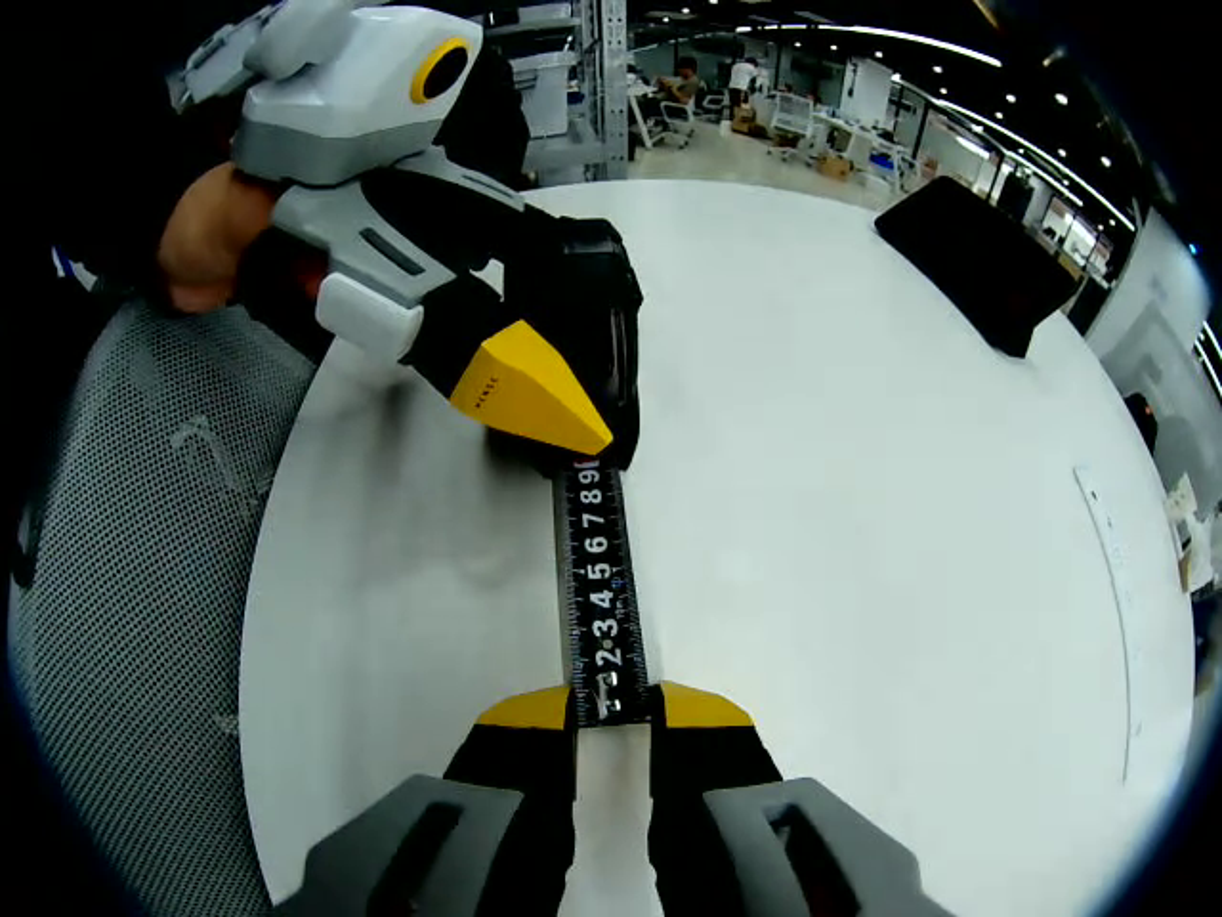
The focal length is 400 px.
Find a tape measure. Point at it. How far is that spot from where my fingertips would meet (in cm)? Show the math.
Where the fingertips would meet: at (629, 669), depth ≈ 12.5 cm
Tape measure: at (608, 679), depth ≈ 10.5 cm
Forward = object depth − fingertip depth = 10.5 − 12.5 = -2.0 cm
Right of the fingertips ≈ -0.7 cm
Down from the fingertips ≈ -0.7 cm
Total distance = √(forward² + right² + down²) = √((-2.0)² + (-0.7)² + (-0.7)²) = 2.2 cm
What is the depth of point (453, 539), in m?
0.160
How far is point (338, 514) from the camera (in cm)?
16.7
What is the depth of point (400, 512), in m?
0.167
